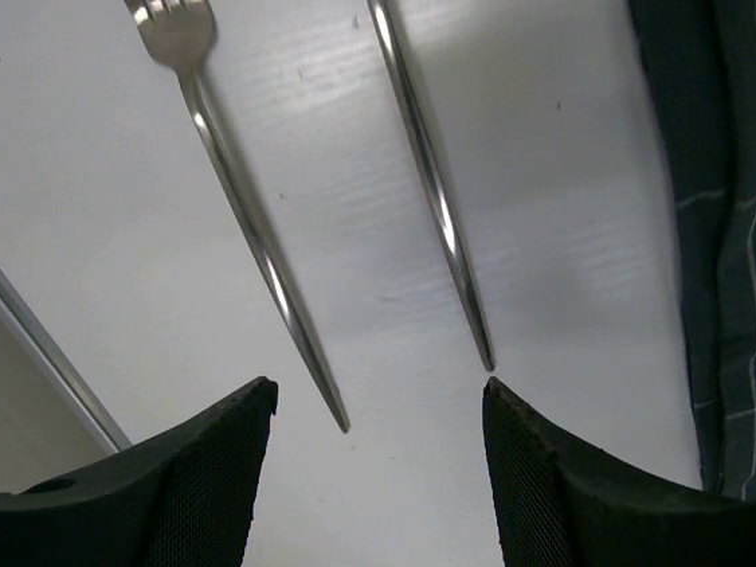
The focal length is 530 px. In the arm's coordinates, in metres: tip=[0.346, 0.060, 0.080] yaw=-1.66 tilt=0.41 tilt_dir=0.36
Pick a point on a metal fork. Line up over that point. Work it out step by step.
Metal fork: at (175, 27)
Going straight down, the gripper lands at: (412, 284)
Gap right in the image ~ -0.079 m
Gap up in the image ~ 0.088 m
Image right, in the arm's axes = (cos(yaw), sin(yaw)) = (cos(-1.66), sin(-1.66)) = (-0.089, -0.996)
Image up, in the arm's axes = (-sin(yaw), cos(yaw)) = (0.996, -0.089)
Move = gap right * image right + gap up * image up = -0.079 * (-0.089, -0.996) + 0.088 * (0.996, -0.089) = (0.095, 0.071) m
Target = tip + move = (0.346, 0.060) + (0.095, 0.071) = (0.441, 0.131) m
Distance to move = sqrt(0.095**2 + 0.071**2) = 0.119 m
Lined up already (within 0.02 m)? 0.119 >= 0.02, so no
